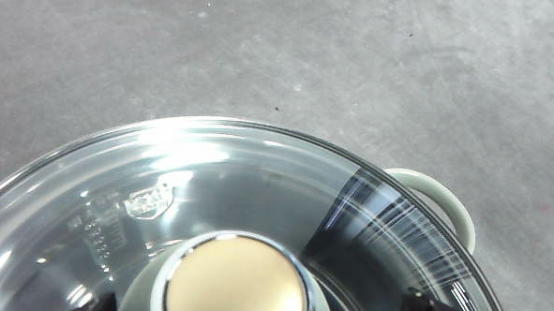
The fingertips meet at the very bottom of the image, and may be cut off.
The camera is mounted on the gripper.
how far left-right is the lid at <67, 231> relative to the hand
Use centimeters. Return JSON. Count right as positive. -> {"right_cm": -9.1}
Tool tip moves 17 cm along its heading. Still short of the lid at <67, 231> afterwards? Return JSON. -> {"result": false}
